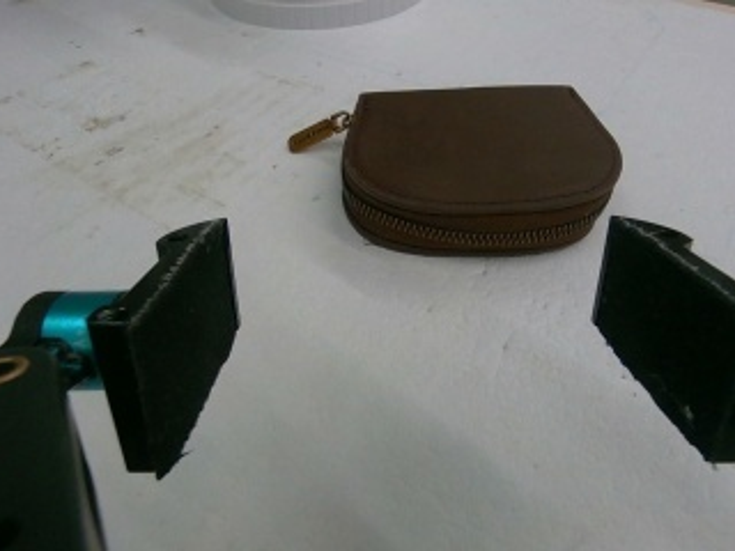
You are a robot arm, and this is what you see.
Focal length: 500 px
From the viewpoint of this photo, the spot at pixel 731,26 is 32 centimetres away.
Looking through the camera, the brown zip pouch @ 481,168 is about 18 centimetres away.
In the depth comparison of the spot at pixel 522,441 and the spot at pixel 329,251, the closer one is the spot at pixel 522,441.
Of the spot at pixel 458,205 and the spot at pixel 196,164, the more remote from the camera is the spot at pixel 196,164.
When the spot at pixel 258,407 and the spot at pixel 341,28 are compared by camera distance, the farther is the spot at pixel 341,28.
